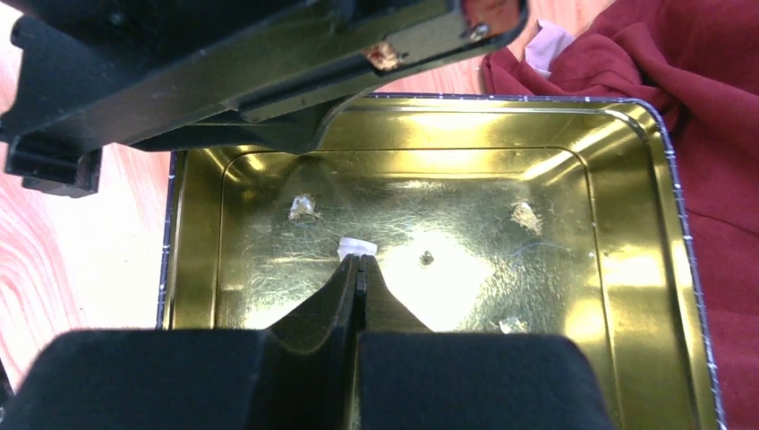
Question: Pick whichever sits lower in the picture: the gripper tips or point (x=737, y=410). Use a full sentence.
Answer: Point (x=737, y=410) is lower in the picture.

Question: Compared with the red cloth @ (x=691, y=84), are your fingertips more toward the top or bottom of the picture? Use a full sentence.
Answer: The fingertips are nearer the bottom of the picture than the red cloth @ (x=691, y=84).

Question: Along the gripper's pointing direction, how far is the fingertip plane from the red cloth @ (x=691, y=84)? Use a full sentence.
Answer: Ignoring sideways offset, the red cloth @ (x=691, y=84) is ahead of the fingertips along the gripper's pointing direction by 0.148 m.

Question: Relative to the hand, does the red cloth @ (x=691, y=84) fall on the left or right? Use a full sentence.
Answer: From the hand's current position, the red cloth @ (x=691, y=84) is to the right.

